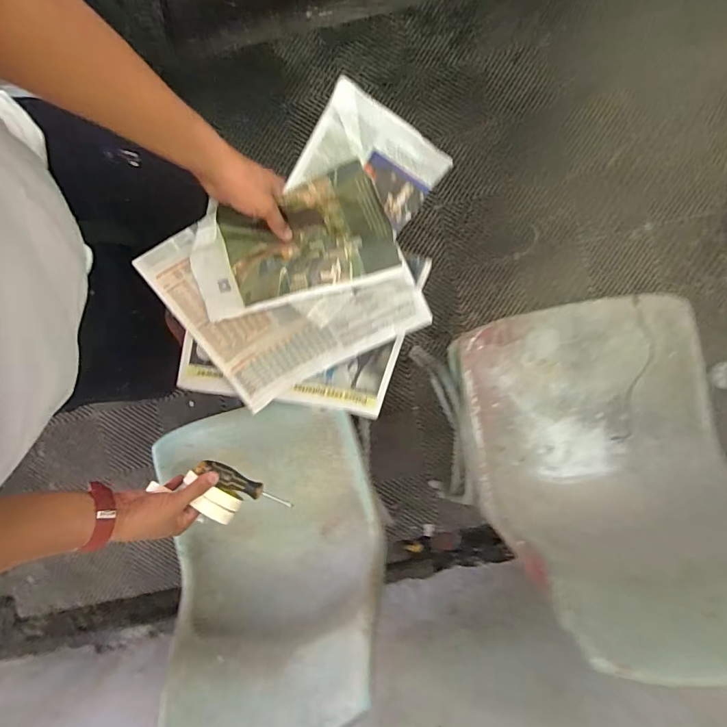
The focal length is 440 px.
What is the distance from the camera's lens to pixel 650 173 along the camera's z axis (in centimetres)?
135.7

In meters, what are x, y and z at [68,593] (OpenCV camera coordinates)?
(-0.952, 0.742, 1.417)

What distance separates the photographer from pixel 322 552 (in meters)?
1.001

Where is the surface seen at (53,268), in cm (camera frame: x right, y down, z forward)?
(-30.1, -9.3, 42.6)

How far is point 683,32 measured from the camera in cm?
129.4

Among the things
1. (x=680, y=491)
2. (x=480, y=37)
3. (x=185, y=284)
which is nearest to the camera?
(x=185, y=284)

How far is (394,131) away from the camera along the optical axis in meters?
0.525

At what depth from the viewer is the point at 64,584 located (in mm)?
1424

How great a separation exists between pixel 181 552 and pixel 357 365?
0.646m

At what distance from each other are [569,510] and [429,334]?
0.680 m

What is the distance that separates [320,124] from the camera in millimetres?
516

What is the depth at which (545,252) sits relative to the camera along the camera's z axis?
136.4cm

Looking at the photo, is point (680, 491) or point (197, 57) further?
point (197, 57)

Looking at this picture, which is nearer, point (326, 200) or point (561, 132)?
point (326, 200)

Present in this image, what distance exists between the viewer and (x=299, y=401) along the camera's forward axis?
71.9 centimetres

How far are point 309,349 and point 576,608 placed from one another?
0.537 meters

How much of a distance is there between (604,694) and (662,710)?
9.1cm

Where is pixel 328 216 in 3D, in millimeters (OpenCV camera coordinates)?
(-45, -187, 559)

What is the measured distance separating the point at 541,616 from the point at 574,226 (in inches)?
44.05

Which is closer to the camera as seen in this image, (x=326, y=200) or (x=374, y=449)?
(x=326, y=200)

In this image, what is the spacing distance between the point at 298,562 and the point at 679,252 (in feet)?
4.651

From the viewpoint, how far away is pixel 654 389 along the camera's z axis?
882mm

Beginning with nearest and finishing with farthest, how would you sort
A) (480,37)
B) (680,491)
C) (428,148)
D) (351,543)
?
(428,148), (680,491), (351,543), (480,37)
